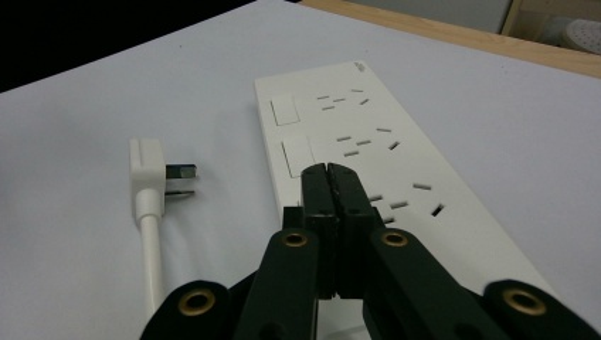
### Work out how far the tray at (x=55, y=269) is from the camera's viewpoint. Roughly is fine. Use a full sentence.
The camera can't see the tray from here.

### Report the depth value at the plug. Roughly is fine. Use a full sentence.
The scene depth at the plug is 15 cm.

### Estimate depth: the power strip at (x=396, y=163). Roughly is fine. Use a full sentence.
From the viewpoint of this photo, the power strip at (x=396, y=163) is 15 cm away.

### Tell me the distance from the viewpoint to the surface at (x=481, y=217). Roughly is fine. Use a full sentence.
The surface at (x=481, y=217) has a depth from the camera of 13 cm.

